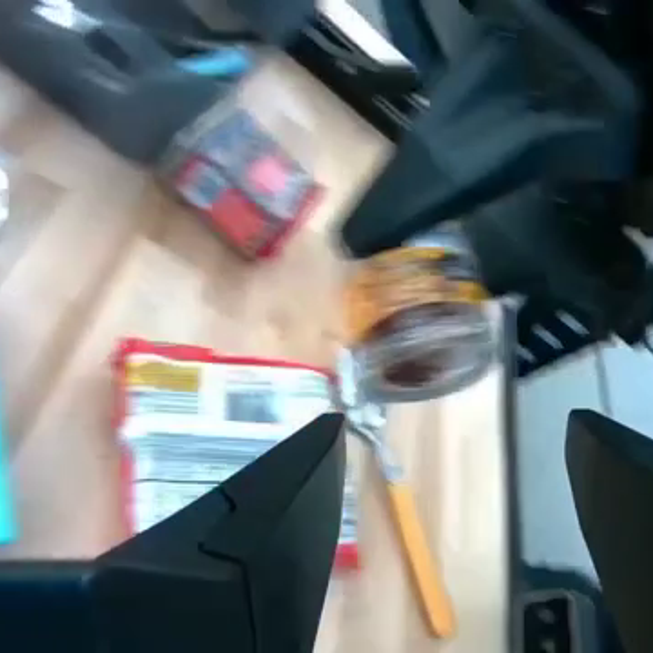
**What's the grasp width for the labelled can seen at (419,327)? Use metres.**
0.038 metres

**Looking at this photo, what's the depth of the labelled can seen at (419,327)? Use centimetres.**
14.8 centimetres

